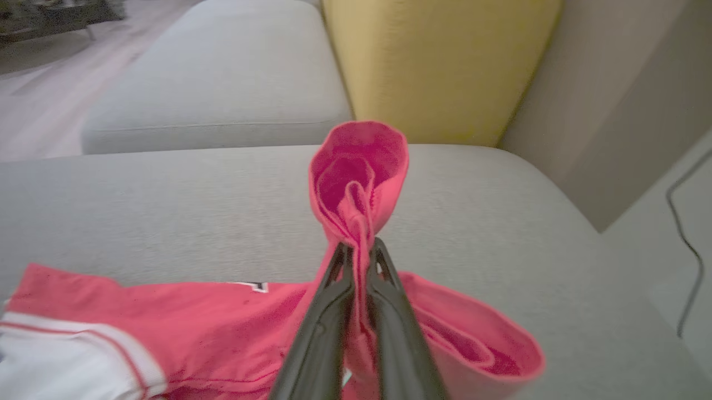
the surface at (656,97) range from camera:
37.5 cm
camera range to the garment located at (194,317):
21.4 cm
the surface at (649,227) depth (from camera):
54.1 cm
the surface at (411,98) camera range:
49.6 cm
the surface at (656,201) distance to camera:
52.6 cm
shallower of the surface at (180,69) and the surface at (520,321):
the surface at (520,321)
